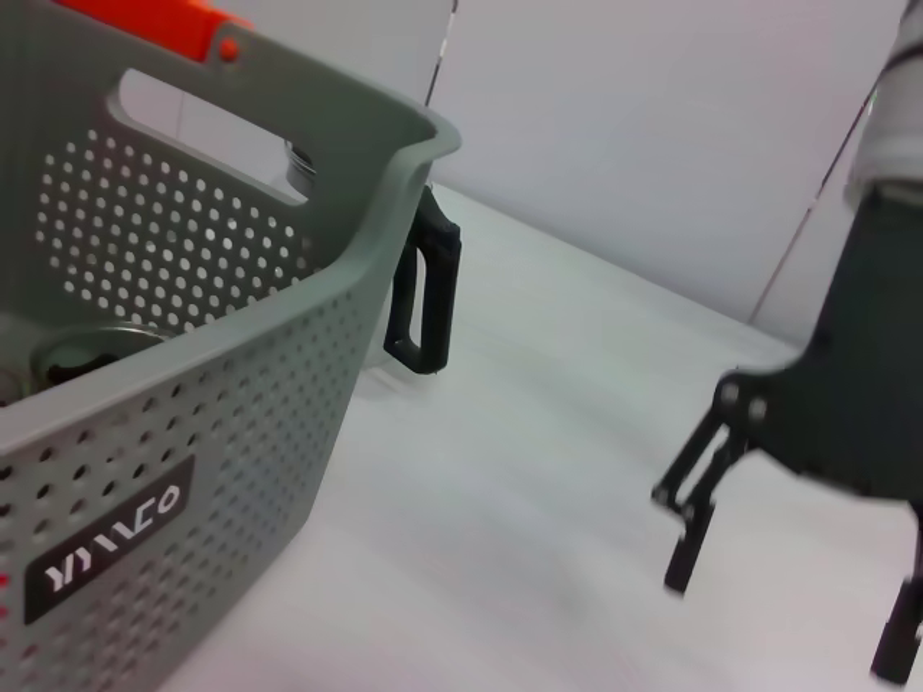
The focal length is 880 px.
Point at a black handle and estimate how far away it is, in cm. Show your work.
Location: (434, 234)
Opposite edges: (414, 371), (435, 200)
Span in the image = sqrt((435 - 414)^2 + (371 - 200)^2) = 172 px
True span ≈ 10.3 cm
Depth = focal length * true span / span in the image = 880 * 10.3 / 172 = 52.7 cm
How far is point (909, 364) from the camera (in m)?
0.270
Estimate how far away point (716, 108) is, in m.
0.841
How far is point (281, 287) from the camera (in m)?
0.406
